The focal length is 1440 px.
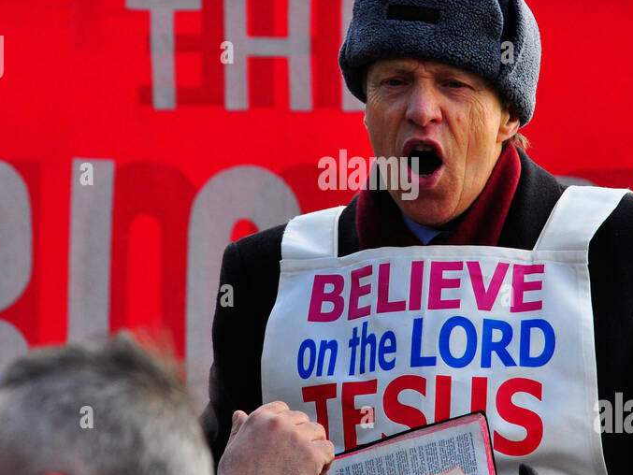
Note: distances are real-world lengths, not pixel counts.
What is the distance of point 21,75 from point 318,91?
868mm

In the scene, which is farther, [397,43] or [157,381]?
[397,43]

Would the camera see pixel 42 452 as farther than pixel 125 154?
No

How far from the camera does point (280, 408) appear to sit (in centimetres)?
224

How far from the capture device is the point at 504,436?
95.4 inches

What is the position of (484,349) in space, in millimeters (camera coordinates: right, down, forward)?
(291, 193, 2484)

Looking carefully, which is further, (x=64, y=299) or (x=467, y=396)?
(x=64, y=299)

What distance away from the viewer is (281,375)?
8.57 ft

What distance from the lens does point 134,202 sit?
4.23 meters

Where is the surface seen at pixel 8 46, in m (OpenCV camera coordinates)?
(-0.90, -0.56, 4.26)

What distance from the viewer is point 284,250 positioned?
2.76m

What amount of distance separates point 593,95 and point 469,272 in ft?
5.69

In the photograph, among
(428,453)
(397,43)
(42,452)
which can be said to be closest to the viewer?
(42,452)

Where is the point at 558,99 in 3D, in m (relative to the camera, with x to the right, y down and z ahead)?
(0.70, -0.40, 4.13)

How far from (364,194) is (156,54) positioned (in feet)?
5.50

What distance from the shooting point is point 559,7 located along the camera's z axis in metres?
4.16

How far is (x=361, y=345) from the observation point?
8.41ft

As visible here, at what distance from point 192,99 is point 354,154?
0.50m

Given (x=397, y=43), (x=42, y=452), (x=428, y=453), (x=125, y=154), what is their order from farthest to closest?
(x=125, y=154) → (x=397, y=43) → (x=428, y=453) → (x=42, y=452)

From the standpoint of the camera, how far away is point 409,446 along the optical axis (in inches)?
85.1

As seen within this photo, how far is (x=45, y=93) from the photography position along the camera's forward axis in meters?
4.25

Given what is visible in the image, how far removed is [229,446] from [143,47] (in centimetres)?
226

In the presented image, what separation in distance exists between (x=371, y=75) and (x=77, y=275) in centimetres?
183
